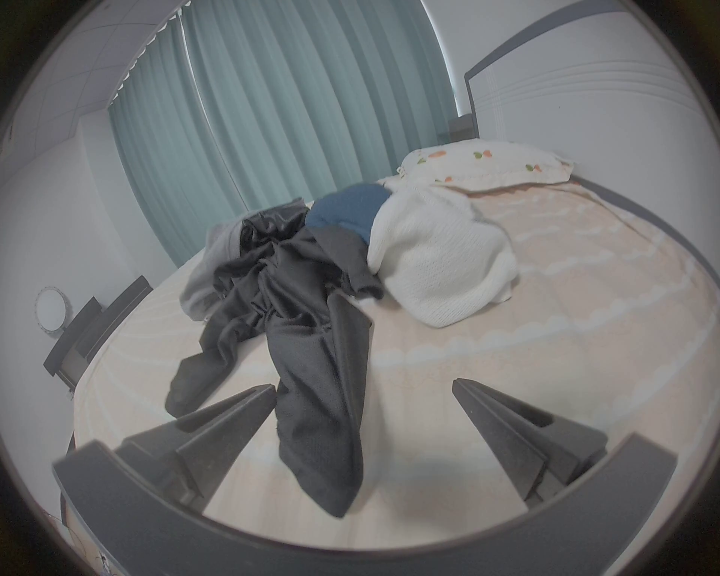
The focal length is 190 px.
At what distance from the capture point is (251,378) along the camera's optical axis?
0.17m

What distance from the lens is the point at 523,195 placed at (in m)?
0.31

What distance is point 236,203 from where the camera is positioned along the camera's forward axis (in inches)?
56.03

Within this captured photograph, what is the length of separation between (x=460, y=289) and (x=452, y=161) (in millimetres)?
394

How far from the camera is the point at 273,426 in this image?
122 mm

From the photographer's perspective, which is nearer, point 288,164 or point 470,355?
point 470,355

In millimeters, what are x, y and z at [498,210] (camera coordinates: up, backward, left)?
(138, -286, -248)

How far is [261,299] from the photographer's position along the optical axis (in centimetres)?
22.4

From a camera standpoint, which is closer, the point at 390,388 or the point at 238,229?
the point at 390,388

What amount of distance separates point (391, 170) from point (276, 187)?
86.5 cm

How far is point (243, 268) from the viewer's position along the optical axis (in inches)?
11.21

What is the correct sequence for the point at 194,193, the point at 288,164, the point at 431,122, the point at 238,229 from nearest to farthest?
the point at 238,229, the point at 431,122, the point at 288,164, the point at 194,193

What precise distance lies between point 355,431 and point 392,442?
0.078 feet

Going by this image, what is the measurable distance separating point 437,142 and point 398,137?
10.79 inches

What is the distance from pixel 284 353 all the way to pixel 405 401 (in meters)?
0.10

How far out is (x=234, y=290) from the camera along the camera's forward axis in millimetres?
252

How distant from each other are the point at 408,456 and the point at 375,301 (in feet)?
0.47

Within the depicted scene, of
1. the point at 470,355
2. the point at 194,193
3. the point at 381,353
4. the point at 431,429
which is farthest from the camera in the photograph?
the point at 194,193

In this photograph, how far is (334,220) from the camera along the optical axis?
26.6 centimetres

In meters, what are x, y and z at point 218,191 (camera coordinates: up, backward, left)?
(0.849, -1.362, 1.245)

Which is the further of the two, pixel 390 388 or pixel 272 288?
pixel 272 288

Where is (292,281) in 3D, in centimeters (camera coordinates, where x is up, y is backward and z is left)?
(0.7, -18.6, 6.7)

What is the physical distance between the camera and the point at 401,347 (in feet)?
0.49
